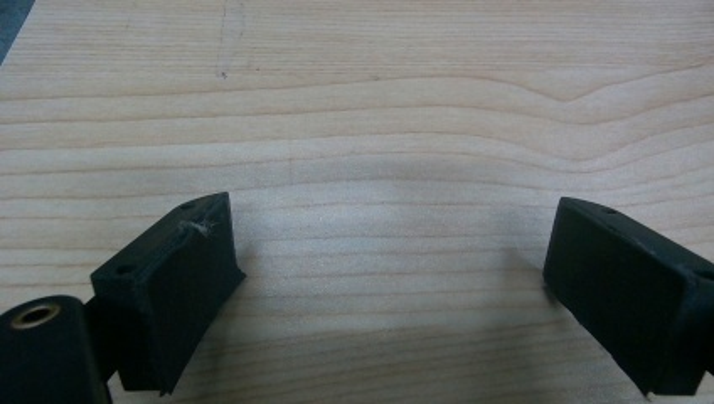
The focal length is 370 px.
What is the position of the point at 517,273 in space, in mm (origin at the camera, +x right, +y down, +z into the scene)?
(44, 20, 101)

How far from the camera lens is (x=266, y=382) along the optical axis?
8.9 centimetres

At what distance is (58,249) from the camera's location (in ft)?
0.341

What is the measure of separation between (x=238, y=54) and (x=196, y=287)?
100 mm

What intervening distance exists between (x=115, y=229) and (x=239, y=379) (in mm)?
58

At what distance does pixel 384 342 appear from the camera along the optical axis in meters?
0.093

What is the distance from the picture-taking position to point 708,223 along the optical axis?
10.7cm

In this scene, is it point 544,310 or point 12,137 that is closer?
point 544,310

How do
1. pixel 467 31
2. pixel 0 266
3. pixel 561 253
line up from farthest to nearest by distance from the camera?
pixel 467 31, pixel 0 266, pixel 561 253

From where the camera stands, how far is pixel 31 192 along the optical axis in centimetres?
11.2

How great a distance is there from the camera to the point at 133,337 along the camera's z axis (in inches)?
2.26

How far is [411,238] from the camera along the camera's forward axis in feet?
0.347

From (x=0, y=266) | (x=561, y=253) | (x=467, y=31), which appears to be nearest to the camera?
(x=561, y=253)

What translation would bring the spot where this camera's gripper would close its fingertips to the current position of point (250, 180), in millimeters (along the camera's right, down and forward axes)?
(-43, -14, 0)

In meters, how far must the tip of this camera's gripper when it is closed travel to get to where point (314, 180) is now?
0.027

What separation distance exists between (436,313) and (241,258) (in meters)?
0.056

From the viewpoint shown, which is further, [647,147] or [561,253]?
[647,147]

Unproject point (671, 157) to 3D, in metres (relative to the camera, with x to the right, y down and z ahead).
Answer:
(0.102, -0.015, 0.117)

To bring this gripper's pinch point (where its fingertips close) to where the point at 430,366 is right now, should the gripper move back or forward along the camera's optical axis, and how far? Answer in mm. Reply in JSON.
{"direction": "back", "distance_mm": 23}

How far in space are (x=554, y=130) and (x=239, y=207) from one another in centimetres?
10.6

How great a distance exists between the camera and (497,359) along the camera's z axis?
91 mm

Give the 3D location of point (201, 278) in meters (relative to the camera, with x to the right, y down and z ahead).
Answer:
(-0.030, 0.015, 0.071)

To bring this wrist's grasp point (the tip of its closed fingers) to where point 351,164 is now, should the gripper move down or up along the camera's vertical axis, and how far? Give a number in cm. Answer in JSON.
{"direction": "up", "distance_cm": 2.0}

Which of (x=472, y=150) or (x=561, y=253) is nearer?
(x=561, y=253)

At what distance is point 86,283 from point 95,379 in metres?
0.067

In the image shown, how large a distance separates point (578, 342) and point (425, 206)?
0.053m

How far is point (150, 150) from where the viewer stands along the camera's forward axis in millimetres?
119
